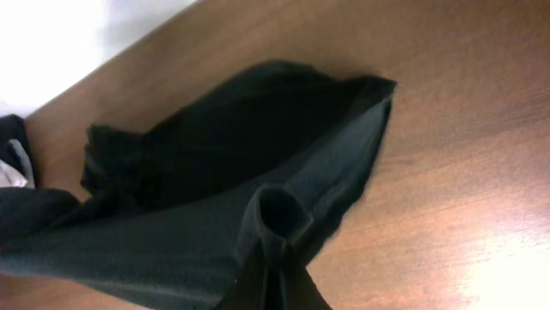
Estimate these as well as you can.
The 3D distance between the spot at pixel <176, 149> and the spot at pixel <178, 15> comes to 27.2 cm.
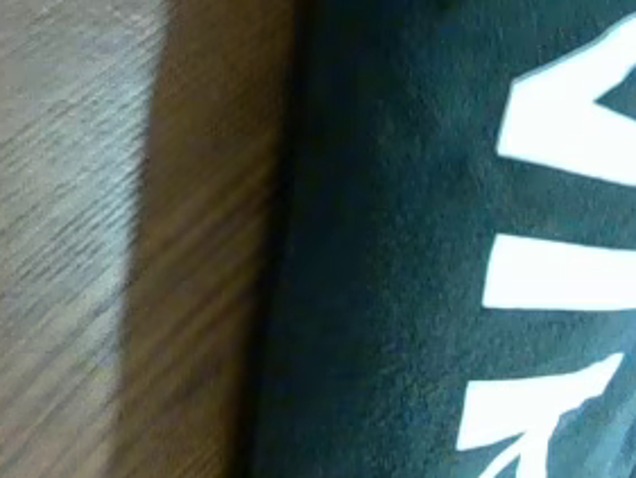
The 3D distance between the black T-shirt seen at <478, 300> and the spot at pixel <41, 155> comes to 8.6 cm.
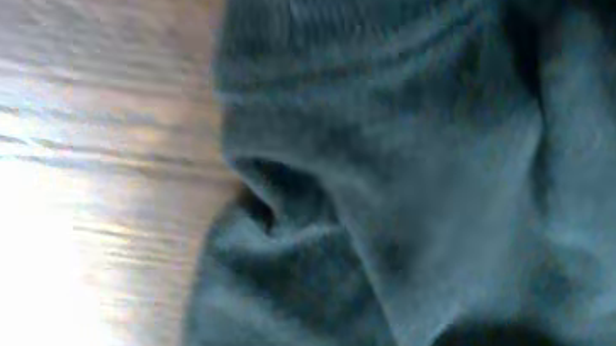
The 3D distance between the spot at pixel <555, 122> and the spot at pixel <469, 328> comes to 6.2 cm.
